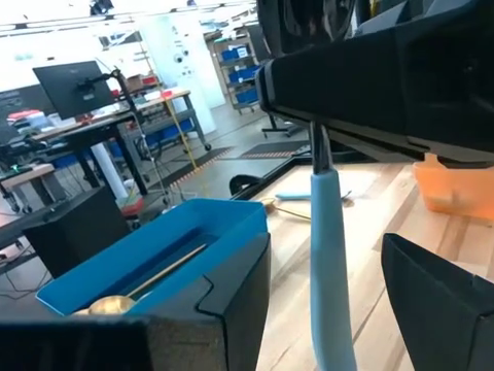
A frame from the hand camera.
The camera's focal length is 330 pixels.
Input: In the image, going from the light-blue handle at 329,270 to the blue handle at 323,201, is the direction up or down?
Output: Up.
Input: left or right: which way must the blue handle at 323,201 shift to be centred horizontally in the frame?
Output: Left.
